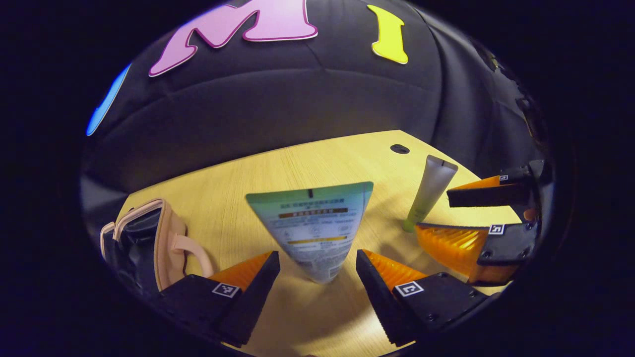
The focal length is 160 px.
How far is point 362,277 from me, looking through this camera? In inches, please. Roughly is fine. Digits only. 4
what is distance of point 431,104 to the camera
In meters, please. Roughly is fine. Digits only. 0.43
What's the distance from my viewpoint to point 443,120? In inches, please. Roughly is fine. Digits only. 19
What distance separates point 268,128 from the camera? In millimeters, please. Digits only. 356
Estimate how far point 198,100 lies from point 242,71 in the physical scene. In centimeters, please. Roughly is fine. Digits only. 12
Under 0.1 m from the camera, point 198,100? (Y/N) N
